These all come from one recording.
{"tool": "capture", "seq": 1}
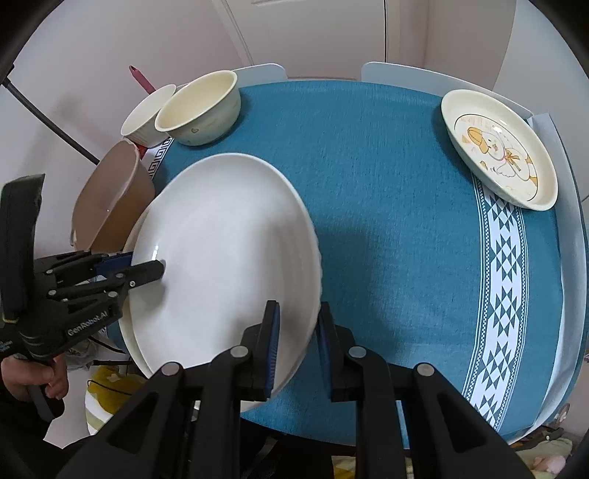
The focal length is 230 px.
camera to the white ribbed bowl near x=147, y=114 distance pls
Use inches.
10.0 inches

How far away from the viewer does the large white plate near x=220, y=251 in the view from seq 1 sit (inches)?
5.9 inches

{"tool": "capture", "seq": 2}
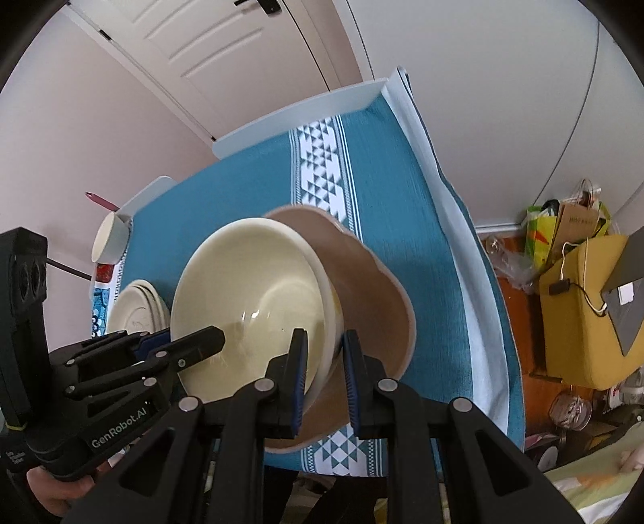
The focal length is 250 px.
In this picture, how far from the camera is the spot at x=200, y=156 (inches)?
43.6 inches

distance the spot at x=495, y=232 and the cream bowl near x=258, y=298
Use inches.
34.0 inches

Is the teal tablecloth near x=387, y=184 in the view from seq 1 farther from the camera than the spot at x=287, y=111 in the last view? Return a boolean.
false

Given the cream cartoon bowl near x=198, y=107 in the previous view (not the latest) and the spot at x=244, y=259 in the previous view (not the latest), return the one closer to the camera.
the spot at x=244, y=259 in the previous view (not the latest)

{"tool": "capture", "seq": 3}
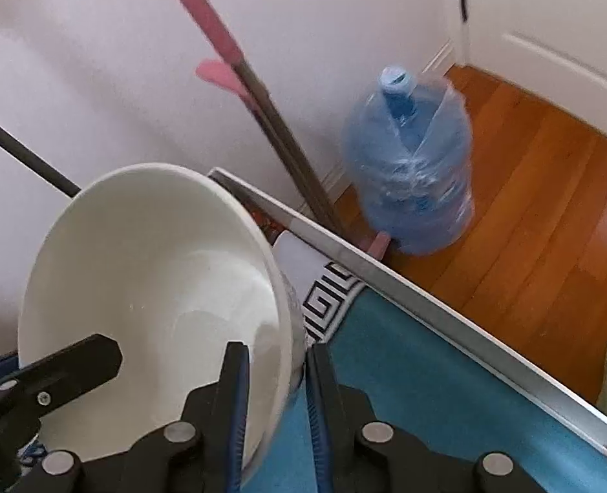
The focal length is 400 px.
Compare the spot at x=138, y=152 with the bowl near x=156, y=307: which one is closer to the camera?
the bowl near x=156, y=307

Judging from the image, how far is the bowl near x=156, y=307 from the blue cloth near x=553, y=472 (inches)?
7.1 inches

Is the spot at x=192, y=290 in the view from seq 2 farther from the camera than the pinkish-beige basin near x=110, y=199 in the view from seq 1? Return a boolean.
false

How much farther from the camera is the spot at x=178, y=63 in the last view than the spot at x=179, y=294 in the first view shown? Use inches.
14.9 inches

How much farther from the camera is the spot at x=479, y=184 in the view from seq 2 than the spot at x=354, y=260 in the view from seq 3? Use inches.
14.3 inches

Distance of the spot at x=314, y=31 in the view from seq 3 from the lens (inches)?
26.4 inches

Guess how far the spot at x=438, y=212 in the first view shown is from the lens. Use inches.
5.7 inches

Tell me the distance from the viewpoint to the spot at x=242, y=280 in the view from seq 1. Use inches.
5.6 inches

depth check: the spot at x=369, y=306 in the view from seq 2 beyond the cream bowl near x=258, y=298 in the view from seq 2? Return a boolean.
false

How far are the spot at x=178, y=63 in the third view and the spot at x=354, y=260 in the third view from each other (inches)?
19.6 inches

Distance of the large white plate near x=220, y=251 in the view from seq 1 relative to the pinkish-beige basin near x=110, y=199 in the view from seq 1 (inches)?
9.7 inches

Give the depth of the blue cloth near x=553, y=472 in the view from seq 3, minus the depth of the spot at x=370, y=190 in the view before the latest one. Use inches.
-3.3 inches

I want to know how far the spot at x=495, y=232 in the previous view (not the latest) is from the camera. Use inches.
27.8 inches

